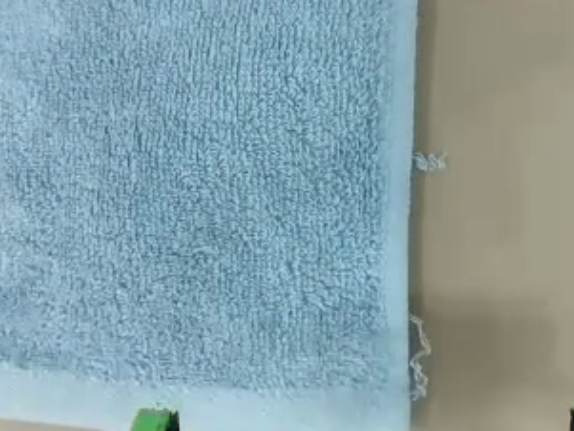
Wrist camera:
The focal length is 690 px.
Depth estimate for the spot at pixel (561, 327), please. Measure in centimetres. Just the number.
17.0
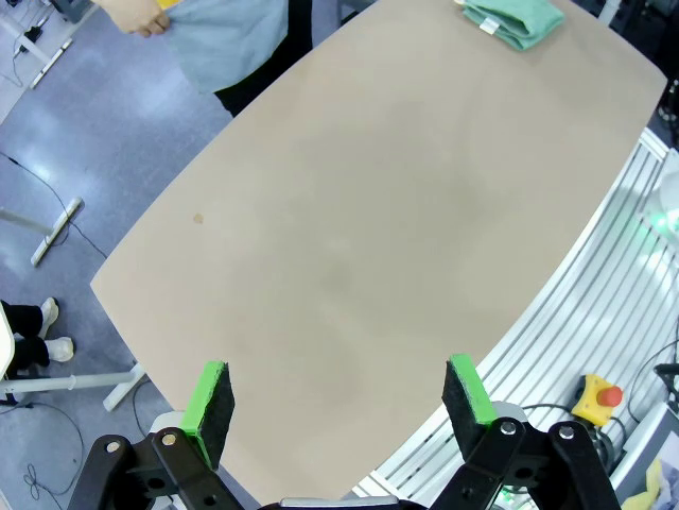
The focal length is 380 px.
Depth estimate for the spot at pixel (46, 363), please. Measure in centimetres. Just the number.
147.3
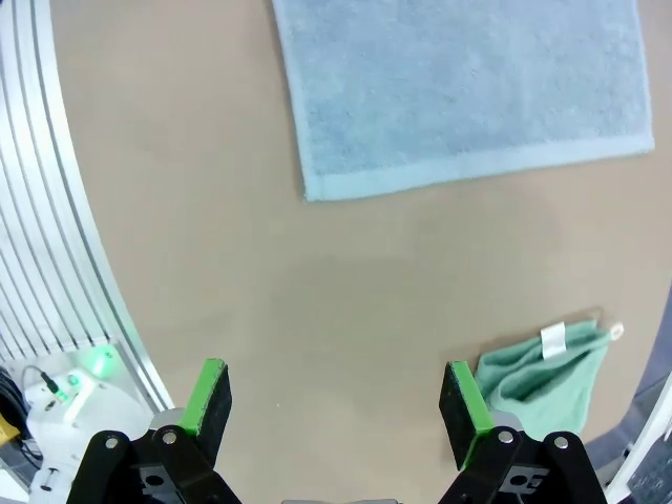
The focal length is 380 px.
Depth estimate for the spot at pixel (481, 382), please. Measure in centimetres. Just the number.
32.5
